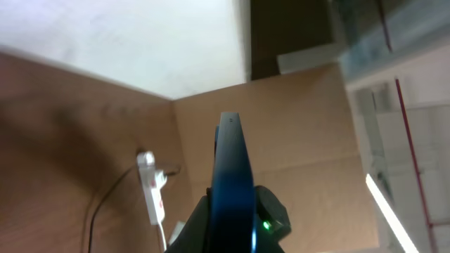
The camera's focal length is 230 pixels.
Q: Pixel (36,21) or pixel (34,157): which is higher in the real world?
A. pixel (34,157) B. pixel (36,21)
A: B
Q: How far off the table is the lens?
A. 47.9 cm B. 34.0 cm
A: B
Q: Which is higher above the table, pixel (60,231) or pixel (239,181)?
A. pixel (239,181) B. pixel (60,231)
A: A
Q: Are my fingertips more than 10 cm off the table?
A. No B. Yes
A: B
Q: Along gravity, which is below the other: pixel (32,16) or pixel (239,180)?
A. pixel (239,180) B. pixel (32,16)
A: B
